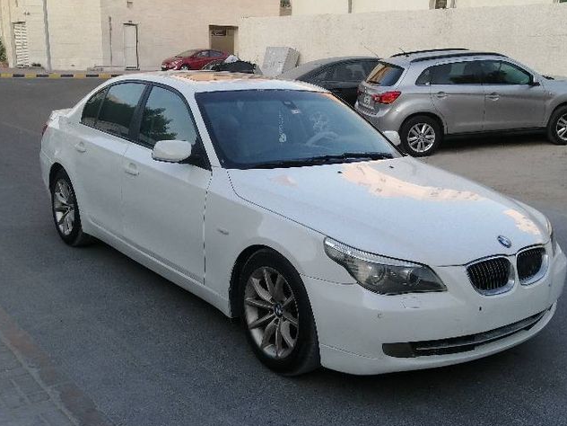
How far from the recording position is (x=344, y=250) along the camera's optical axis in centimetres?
362

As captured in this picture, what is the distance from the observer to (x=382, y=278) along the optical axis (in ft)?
11.7

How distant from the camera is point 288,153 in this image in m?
4.79

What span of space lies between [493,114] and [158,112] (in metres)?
8.38

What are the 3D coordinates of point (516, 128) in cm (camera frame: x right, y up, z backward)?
(416, 150, -1245)

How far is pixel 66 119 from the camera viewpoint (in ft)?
21.8

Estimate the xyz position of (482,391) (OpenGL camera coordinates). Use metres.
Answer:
(1.12, -1.01, -3.91)

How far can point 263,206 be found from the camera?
13.4 ft

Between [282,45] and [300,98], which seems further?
[282,45]

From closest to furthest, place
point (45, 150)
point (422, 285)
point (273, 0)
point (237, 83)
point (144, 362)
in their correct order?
point (422, 285), point (144, 362), point (237, 83), point (45, 150), point (273, 0)

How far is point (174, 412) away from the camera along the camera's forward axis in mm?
3694

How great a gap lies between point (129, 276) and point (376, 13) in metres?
16.9

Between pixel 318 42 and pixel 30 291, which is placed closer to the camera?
pixel 30 291

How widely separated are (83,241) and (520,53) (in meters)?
13.4

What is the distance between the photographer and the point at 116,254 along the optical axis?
637 cm

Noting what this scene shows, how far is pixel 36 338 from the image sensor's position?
15.0ft

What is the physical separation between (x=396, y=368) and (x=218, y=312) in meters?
1.77

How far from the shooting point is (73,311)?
5045 mm

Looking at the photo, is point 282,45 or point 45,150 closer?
point 45,150

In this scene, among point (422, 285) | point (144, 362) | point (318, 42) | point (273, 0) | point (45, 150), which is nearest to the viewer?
point (422, 285)

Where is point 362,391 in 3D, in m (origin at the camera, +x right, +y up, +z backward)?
(0.45, -1.00, -3.92)

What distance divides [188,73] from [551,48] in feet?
41.2

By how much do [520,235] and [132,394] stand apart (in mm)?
2353
